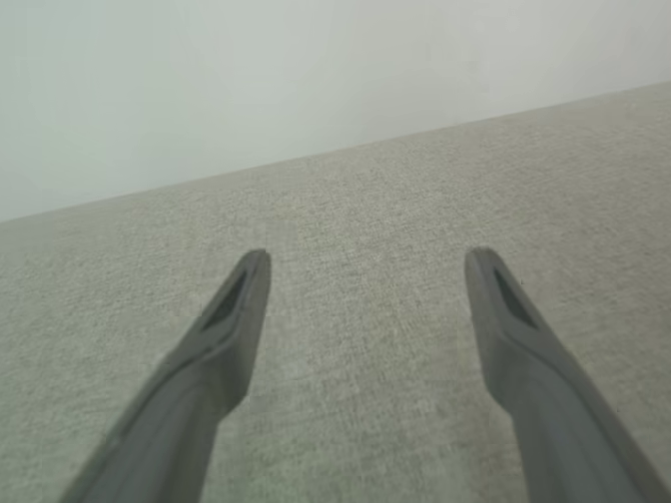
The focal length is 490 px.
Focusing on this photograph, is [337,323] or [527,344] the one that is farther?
[337,323]

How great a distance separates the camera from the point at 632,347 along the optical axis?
0.425 ft

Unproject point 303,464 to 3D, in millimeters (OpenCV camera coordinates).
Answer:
(-8, 53, 121)

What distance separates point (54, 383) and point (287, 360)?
7.6cm

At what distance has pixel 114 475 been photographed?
0.203ft

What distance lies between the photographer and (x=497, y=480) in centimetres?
10.9

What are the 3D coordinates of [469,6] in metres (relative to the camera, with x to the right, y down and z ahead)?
(0.127, -0.232, 0.449)

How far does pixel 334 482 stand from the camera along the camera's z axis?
116 millimetres

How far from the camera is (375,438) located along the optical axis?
123mm

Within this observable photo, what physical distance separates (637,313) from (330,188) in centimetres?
15.1

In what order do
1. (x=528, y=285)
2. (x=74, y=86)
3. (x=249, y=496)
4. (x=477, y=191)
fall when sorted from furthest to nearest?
(x=74, y=86) > (x=477, y=191) > (x=528, y=285) > (x=249, y=496)

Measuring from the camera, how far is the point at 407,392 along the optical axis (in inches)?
5.21

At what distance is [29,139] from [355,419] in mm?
449

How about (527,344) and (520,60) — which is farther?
(520,60)

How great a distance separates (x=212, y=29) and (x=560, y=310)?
392mm

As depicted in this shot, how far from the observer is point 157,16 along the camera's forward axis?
16.31 inches

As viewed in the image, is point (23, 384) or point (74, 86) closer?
point (23, 384)

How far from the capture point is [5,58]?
41.1 centimetres

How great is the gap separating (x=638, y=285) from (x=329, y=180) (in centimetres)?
15.5

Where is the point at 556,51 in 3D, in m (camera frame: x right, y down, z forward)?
(0.228, -0.207, 0.485)

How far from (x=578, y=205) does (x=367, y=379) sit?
0.386 feet

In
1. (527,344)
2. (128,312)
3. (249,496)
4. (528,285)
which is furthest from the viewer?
(128,312)

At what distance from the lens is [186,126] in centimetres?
46.5
